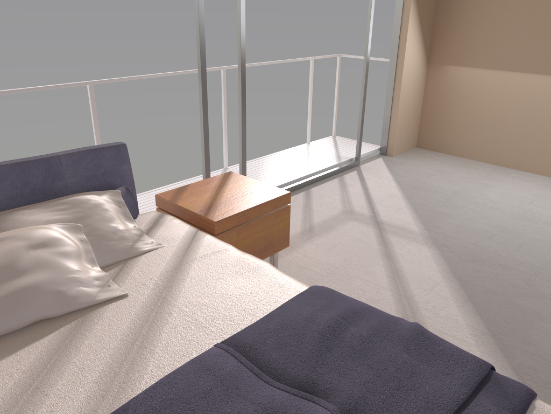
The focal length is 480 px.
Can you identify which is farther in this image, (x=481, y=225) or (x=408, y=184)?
(x=408, y=184)

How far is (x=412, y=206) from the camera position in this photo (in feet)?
14.0

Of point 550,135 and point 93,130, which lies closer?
point 93,130

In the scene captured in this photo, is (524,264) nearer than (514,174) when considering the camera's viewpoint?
Yes

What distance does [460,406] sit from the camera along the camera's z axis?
4.57 ft

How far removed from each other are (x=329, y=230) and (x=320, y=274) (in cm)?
68

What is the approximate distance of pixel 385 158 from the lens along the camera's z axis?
5551 millimetres

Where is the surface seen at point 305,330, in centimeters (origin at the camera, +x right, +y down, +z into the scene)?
(11, 44, 169)

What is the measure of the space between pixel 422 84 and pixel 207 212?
12.9 ft

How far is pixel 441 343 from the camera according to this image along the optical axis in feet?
5.38

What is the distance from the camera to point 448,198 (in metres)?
4.45

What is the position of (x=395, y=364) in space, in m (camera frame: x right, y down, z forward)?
(0.38, 0.50, 1.53)

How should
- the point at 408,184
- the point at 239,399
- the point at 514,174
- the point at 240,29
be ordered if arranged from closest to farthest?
the point at 239,399 < the point at 240,29 < the point at 408,184 < the point at 514,174

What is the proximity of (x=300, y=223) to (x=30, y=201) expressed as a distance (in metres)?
2.12

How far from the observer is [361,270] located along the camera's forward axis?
10.6 ft

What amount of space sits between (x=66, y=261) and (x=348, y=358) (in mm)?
1156

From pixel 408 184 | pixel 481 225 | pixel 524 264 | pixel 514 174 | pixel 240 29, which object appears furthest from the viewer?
pixel 514 174

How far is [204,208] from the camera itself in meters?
2.73

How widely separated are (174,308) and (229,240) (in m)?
0.89

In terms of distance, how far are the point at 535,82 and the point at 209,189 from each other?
3802 mm

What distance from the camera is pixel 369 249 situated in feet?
11.5

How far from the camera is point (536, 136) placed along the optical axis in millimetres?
5032

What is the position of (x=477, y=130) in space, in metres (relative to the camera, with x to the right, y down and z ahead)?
(2.30, -0.87, 5.44)
